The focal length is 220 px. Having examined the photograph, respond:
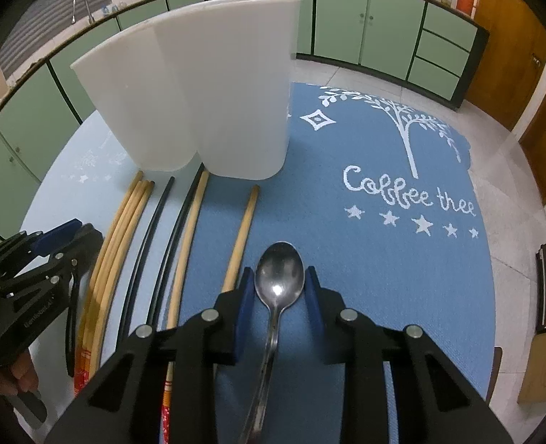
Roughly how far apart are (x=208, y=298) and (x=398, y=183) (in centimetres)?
16.1

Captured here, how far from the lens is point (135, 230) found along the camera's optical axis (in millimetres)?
146

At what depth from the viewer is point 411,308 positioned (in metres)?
0.110

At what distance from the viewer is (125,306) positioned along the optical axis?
0.117 meters

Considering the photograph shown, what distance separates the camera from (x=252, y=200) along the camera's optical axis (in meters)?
0.149

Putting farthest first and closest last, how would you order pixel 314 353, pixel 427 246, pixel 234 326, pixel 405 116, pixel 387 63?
pixel 387 63 > pixel 405 116 > pixel 427 246 > pixel 314 353 > pixel 234 326

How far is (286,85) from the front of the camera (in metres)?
0.100

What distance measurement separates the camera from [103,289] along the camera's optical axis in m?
0.121

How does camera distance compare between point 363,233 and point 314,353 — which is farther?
point 363,233

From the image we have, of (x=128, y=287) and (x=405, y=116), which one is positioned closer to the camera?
(x=128, y=287)

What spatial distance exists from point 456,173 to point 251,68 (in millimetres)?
205

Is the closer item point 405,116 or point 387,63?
point 405,116

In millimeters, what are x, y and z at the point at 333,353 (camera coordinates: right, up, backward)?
(20, -45, -63)

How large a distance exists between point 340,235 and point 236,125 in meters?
0.093

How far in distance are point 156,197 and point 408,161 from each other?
8.52 inches

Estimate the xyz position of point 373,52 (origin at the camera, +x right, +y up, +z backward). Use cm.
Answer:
(68.8, 117.6, -106.6)

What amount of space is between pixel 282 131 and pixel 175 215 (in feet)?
0.311

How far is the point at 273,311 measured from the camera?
0.112m

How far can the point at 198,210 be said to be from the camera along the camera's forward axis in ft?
0.490

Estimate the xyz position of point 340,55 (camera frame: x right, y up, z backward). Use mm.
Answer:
(485, 1219, -1213)

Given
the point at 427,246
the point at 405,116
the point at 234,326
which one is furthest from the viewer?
the point at 405,116

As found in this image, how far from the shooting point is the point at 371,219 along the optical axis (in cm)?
14.0

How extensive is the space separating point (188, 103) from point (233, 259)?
0.096 m
